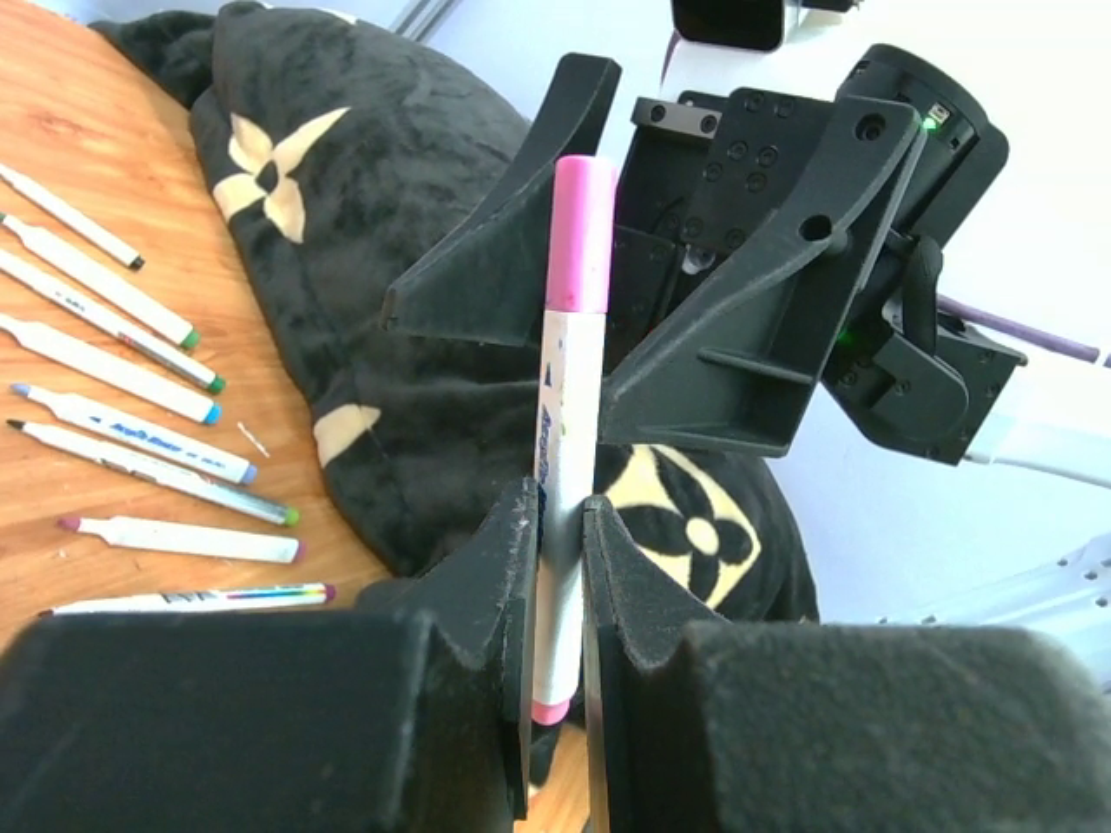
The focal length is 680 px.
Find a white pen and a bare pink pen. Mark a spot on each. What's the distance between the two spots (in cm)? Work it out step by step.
White pen: pixel (37, 337), depth ~ 31.7 cm
Bare pink pen: pixel (580, 247), depth ~ 12.8 cm
Difference in the image plane ~ 25.3 cm
Depth difference = 31.7 - 12.8 = 18.9 cm
Distance = sqrt(difference in the image plane**2 + depth difference**2) = sqrt(25.3**2 + 18.9**2) = 31.6 cm
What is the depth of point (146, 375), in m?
0.347
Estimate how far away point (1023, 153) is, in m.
0.612
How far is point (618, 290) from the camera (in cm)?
23.3
